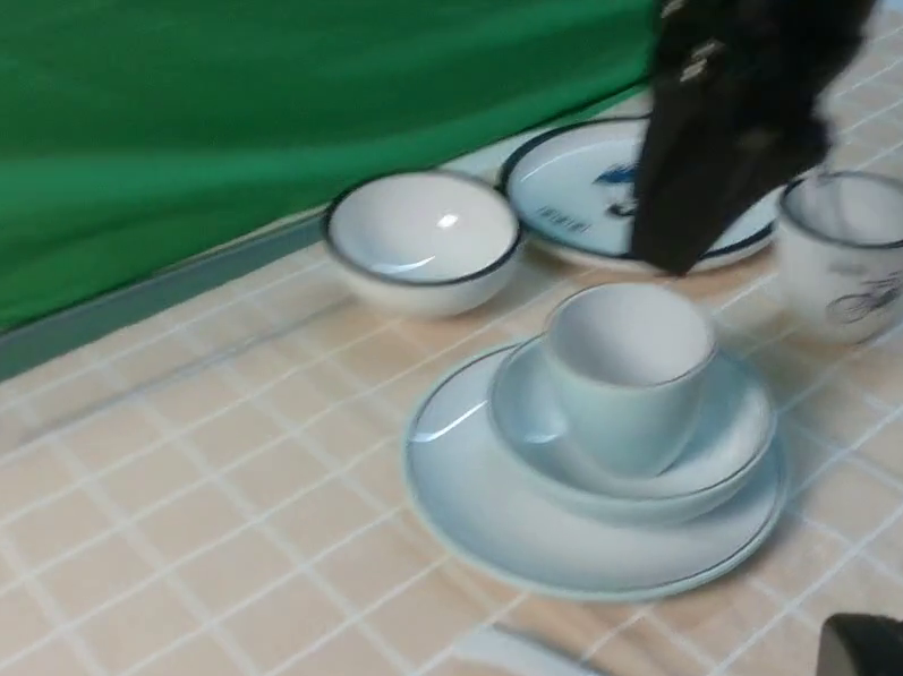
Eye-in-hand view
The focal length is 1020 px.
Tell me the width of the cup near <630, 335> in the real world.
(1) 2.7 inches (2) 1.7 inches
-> 1
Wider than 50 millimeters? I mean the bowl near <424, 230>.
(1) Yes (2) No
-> 1
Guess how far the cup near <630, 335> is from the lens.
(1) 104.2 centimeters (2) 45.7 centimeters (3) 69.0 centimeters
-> 2
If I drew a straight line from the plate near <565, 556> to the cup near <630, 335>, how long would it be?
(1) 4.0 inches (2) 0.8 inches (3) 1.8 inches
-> 1
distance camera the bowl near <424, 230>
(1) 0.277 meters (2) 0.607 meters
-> 2
